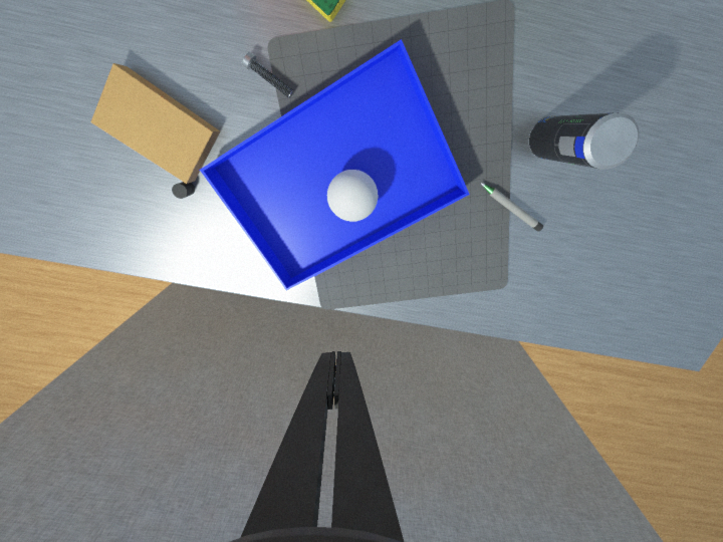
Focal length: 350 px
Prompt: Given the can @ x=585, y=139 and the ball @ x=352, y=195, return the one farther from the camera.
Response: The ball

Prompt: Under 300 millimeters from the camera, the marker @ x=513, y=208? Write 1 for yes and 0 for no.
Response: 0

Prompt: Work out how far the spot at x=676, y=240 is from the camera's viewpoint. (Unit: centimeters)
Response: 52.2 centimeters

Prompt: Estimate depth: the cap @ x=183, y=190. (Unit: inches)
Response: 18.6 inches

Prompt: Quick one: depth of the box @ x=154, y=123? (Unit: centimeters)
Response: 43.9 centimeters

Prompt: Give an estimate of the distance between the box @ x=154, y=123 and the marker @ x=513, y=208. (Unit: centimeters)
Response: 48.7 centimeters

